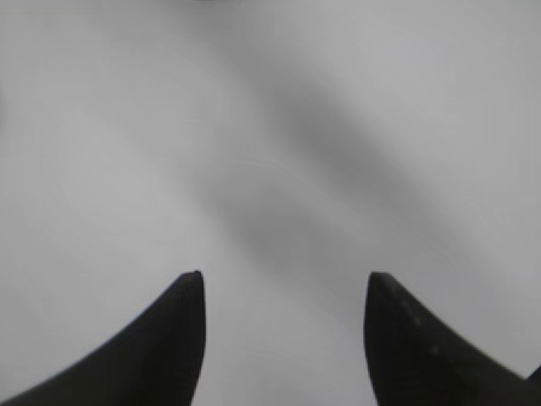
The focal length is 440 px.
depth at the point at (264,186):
0.283 m
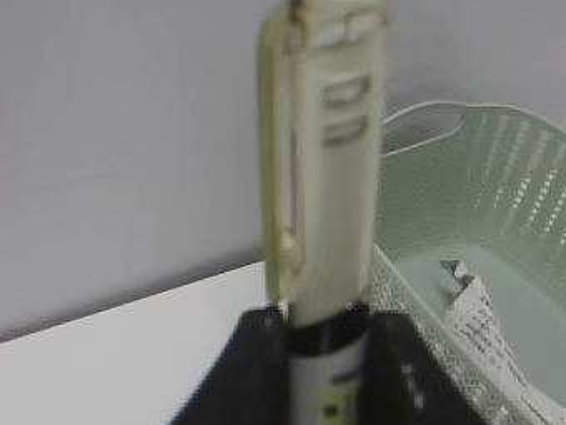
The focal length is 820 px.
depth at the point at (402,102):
0.430 m
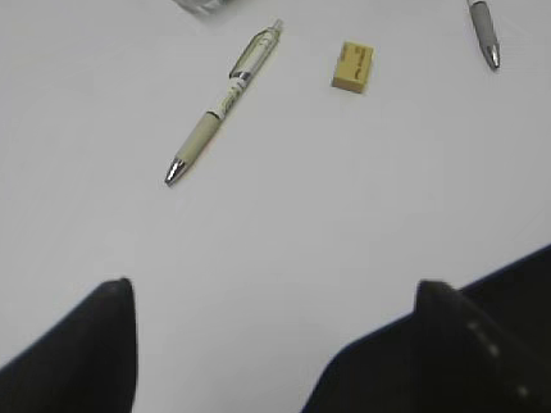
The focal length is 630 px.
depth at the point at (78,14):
0.435 m
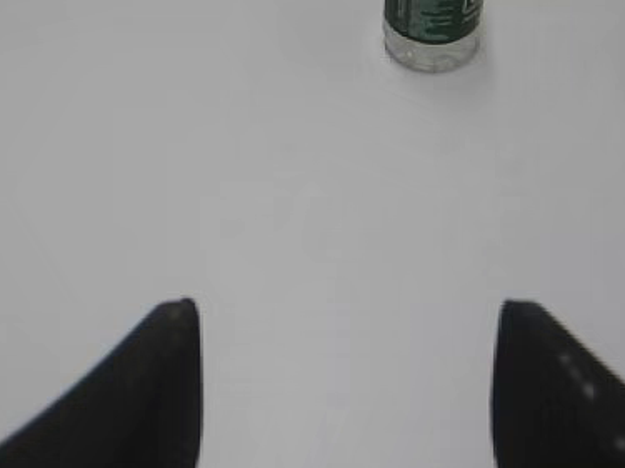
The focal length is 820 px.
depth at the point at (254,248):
0.416 m
